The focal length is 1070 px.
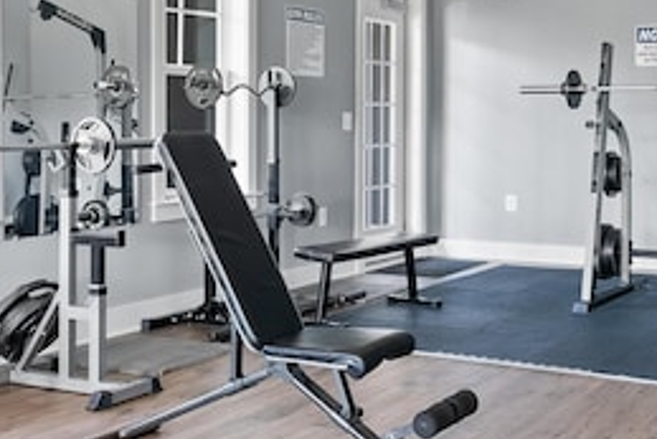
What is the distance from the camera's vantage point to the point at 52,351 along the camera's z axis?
4.96 m

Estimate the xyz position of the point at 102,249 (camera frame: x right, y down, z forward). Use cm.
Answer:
(-86, 11, 427)

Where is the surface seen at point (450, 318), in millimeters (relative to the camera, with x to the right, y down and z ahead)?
(657, 526, 5789)

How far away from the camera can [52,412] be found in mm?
4166

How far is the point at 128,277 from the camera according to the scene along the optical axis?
218 inches

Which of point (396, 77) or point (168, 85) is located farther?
point (396, 77)

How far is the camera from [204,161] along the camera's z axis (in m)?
3.64

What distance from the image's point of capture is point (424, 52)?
7972 millimetres

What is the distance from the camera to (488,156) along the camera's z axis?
313 inches

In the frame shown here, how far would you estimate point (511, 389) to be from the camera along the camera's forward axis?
436cm

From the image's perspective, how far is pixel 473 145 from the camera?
8010 millimetres

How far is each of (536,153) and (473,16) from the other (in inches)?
45.0

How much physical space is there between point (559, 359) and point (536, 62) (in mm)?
3362

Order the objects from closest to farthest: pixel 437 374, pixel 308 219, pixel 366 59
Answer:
pixel 437 374 < pixel 308 219 < pixel 366 59

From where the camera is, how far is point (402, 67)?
7.99 metres

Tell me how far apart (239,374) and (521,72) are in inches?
174

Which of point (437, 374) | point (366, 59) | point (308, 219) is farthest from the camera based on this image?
point (366, 59)

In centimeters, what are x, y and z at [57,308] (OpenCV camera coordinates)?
(-110, 35, 455)

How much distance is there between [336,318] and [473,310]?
2.55ft

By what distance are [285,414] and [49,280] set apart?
5.06 ft

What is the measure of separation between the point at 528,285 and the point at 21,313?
325 centimetres

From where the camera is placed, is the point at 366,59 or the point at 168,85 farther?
the point at 366,59

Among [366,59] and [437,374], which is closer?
[437,374]
